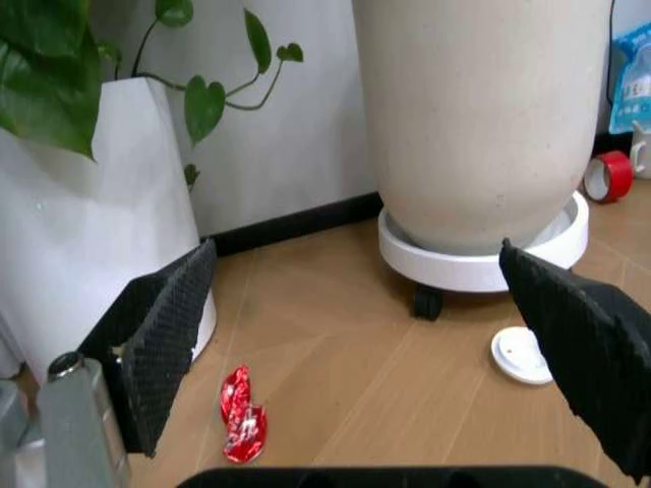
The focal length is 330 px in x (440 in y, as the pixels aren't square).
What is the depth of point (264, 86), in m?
0.930
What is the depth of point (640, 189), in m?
0.832
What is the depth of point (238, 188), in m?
1.007
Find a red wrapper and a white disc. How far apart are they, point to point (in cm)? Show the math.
Red wrapper: at (245, 419), depth: about 49.2 cm
White disc: at (514, 346), depth: about 51.0 cm
Difference across the image: about 42.0 cm
Depth difference = 51.0 - 49.2 = 1.8 cm
Straight-line distance = sqrt(difference across the image^2 + depth difference^2) = sqrt(42.0^2 + 1.8^2) = 42.0 cm
